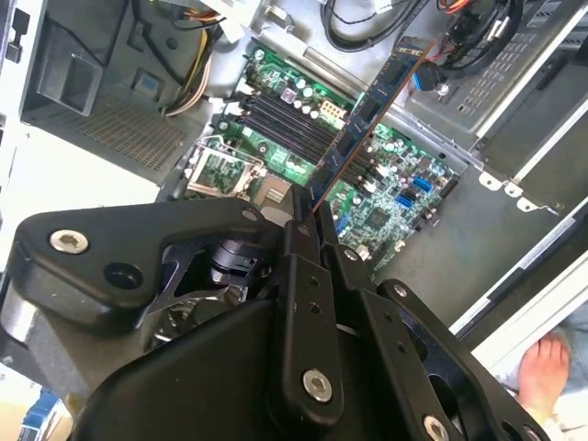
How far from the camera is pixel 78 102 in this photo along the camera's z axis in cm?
19.9

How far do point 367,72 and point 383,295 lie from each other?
0.285m

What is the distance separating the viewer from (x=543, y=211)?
0.262 m

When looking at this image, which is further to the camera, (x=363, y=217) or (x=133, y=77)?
(x=363, y=217)

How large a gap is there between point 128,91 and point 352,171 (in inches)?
8.86

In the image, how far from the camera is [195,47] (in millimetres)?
321

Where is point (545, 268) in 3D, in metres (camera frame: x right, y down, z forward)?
(0.172, 0.033, 0.245)

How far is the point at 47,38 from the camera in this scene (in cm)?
18.2

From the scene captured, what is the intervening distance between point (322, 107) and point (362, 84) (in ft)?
0.165

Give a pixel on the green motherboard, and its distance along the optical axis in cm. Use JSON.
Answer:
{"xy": [396, 193], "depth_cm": 38.6}

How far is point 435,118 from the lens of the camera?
0.944ft

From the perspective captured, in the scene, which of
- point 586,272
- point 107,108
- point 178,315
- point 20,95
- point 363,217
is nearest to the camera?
point 20,95

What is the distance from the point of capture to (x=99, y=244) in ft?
0.237

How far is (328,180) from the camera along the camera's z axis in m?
0.148

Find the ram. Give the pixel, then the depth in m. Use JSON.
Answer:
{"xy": [367, 119], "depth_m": 0.140}

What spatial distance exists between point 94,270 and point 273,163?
307 millimetres

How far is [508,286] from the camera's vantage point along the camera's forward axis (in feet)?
0.839

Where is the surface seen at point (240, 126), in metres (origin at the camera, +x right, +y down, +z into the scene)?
(-0.051, -0.089, 0.346)
